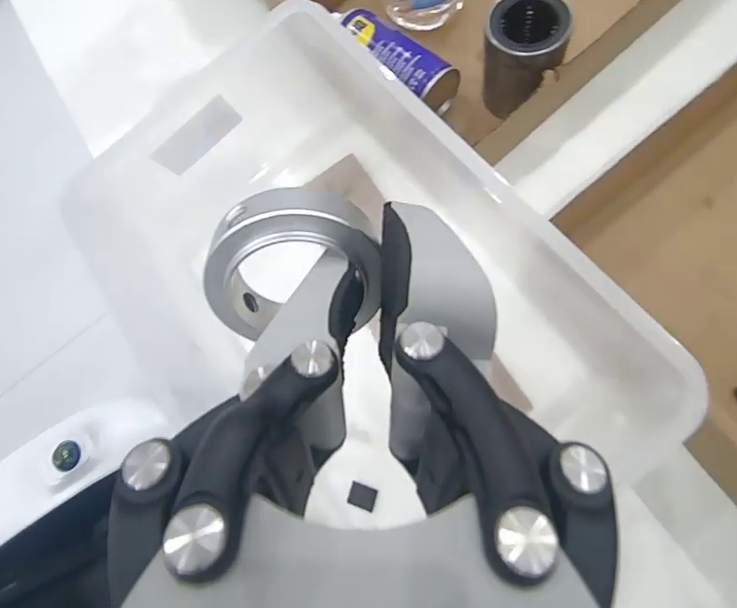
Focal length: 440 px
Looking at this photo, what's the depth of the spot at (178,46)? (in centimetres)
about 37.5 centimetres
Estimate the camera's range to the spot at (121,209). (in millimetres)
about 274 millimetres
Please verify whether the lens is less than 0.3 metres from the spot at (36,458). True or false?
false
